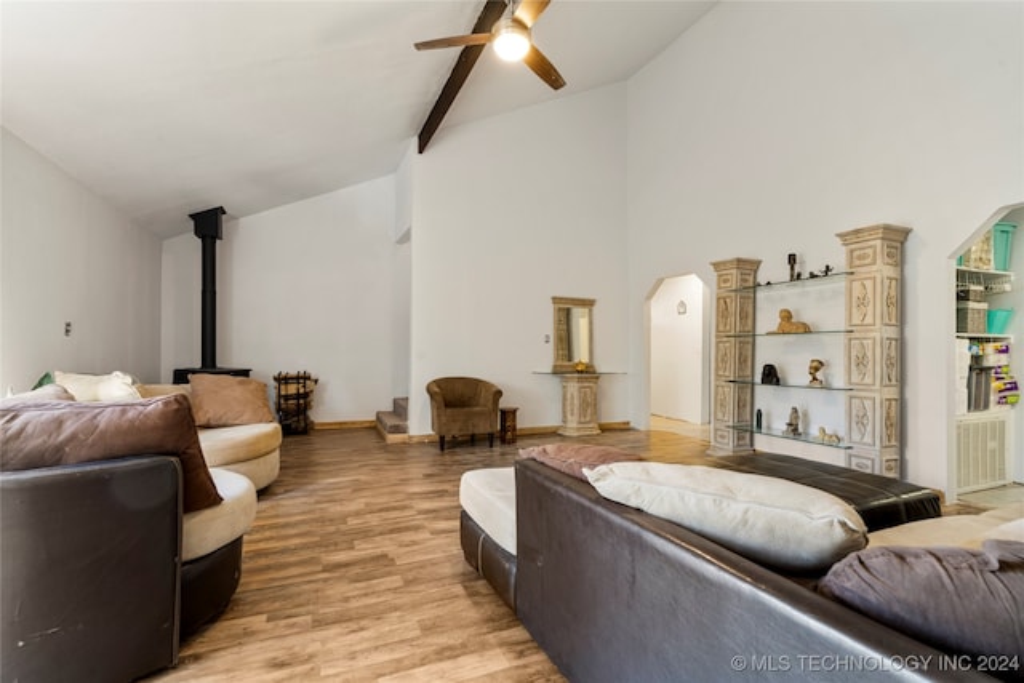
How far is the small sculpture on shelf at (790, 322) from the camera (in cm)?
445.9
